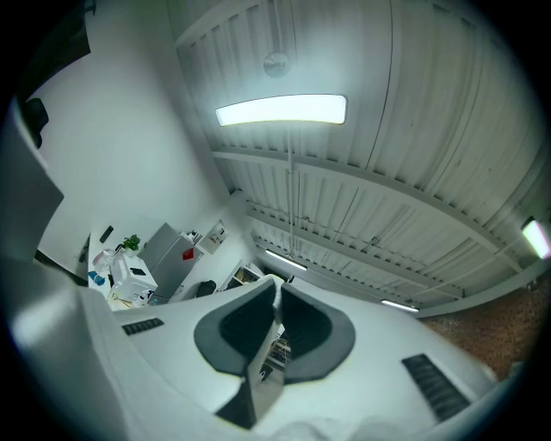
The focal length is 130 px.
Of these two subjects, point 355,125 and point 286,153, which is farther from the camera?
point 286,153

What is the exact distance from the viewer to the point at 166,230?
1.42 meters

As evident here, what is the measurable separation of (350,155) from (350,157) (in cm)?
1.9

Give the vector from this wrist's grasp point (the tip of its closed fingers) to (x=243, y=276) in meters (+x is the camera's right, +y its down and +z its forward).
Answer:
(-1.009, 1.635, 3.459)

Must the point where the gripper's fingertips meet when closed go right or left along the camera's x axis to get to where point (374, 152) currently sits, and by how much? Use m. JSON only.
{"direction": "right", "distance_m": 0.898}

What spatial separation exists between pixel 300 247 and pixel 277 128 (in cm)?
264.9

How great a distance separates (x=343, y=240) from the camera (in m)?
2.14

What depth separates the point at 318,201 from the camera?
178.3 cm

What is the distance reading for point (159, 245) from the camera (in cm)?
127.5

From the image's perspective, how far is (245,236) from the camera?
11.624 ft

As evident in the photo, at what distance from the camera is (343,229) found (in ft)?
6.29

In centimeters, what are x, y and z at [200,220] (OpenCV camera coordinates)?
(-136.2, 2.0, 207.4)

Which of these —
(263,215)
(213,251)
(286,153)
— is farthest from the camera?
(263,215)

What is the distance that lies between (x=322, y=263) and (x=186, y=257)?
306.0 centimetres

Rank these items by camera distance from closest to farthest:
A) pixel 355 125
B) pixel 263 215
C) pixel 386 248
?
pixel 355 125
pixel 386 248
pixel 263 215

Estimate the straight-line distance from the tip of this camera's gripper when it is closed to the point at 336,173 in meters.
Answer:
1.27

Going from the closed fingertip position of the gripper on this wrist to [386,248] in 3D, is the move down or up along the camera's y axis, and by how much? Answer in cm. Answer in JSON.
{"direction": "down", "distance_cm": 42.0}

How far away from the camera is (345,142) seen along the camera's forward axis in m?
1.04

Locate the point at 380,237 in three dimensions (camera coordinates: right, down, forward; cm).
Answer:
(152.6, 27.1, 160.2)

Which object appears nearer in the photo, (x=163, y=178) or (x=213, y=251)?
(x=163, y=178)

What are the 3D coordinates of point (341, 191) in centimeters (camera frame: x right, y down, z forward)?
(78.1, -33.5, 147.2)

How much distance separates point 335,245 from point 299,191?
122.4 cm

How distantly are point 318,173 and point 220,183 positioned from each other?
1.77 m

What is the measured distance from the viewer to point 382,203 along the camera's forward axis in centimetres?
125.6

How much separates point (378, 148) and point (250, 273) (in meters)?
4.10

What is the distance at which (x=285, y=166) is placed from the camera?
137.2 cm

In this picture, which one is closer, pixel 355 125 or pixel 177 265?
pixel 355 125
